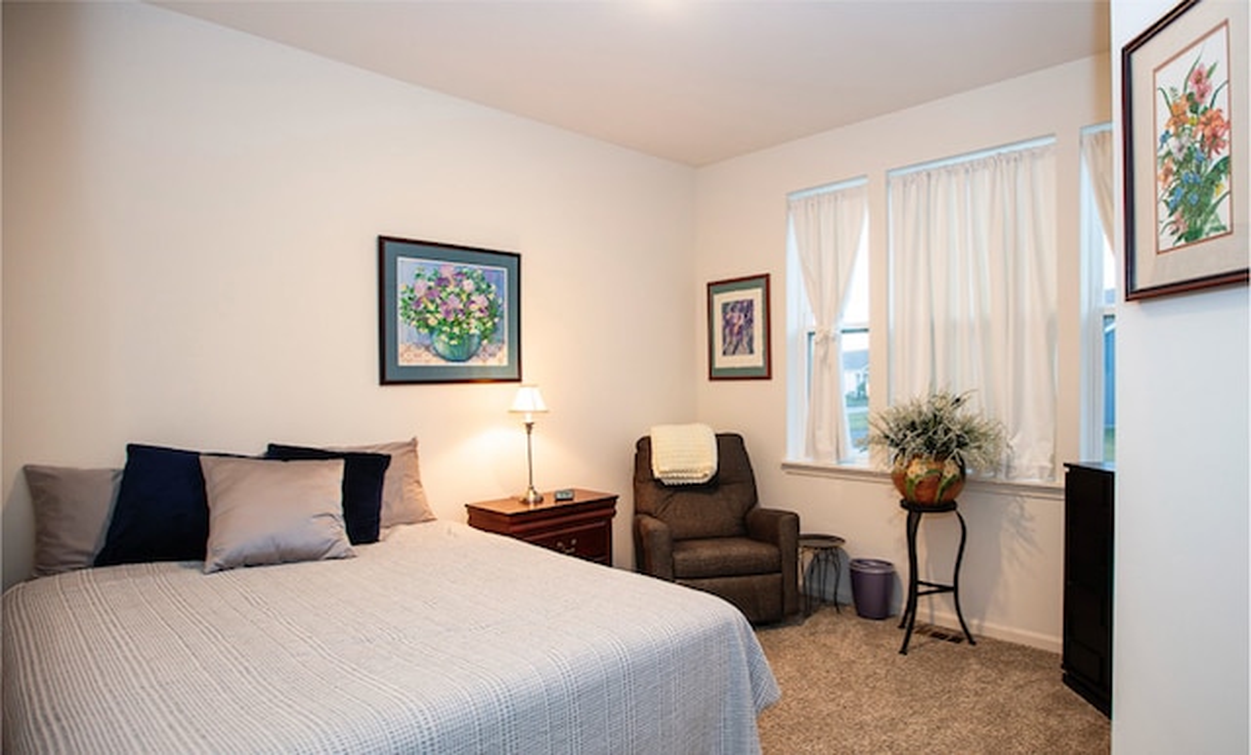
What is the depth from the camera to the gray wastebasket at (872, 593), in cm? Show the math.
Opposite edges: (872, 558), (872, 620)
Actual span parallel to the image plane ≈ 33.1 cm
Apparent span = 620 - 558 = 62 px
Focal length ≈ 730 px
Distance = focal length · actual span / apparent span = 730 · 33.1 / 62 = 389.7 cm
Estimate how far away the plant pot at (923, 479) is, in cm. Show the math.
Opposite edges: (890, 476), (966, 479)
Actual span parallel to the image plane ≈ 35.5 cm
Apparent span = √((966 - 890)² + (479 - 476)²) = 76 px
Distance = focal length · actual span / apparent span = 730 · 35.5 / 76 = 341.0 cm
